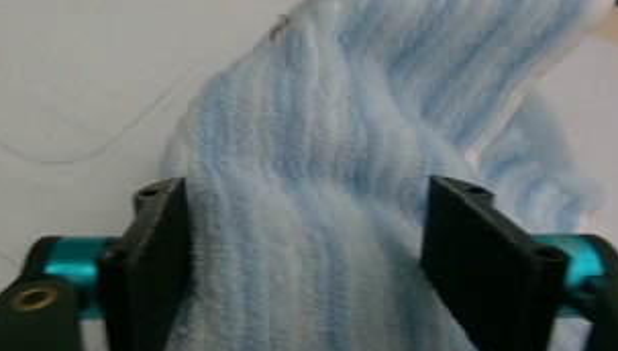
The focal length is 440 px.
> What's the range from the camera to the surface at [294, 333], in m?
0.090 meters.
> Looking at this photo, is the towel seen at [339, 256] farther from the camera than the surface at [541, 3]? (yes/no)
no
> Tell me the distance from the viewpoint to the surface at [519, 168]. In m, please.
The camera is 0.182 meters from the surface at [519, 168].
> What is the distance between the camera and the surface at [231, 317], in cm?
I'd estimate 8.9 centimeters.
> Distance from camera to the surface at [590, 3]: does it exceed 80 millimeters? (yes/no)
yes
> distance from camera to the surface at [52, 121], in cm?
Roughly 17.9 centimeters from the viewpoint.
